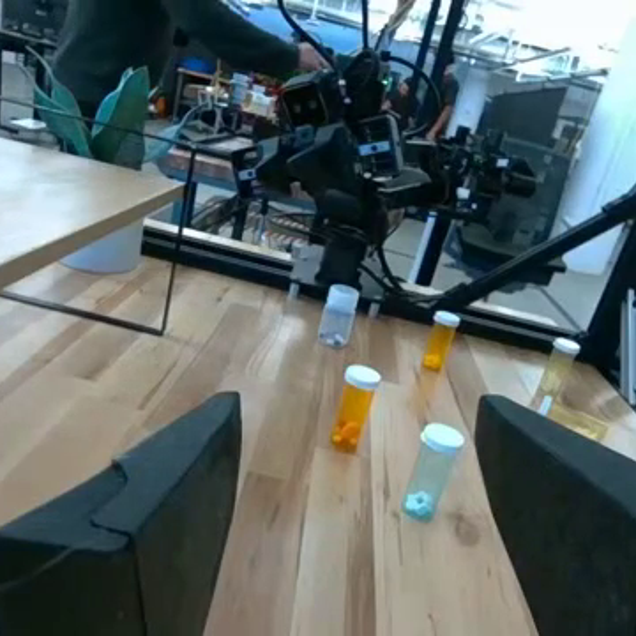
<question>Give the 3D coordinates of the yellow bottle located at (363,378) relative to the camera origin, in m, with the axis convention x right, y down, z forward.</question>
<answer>(0.034, 0.042, 0.430)</answer>
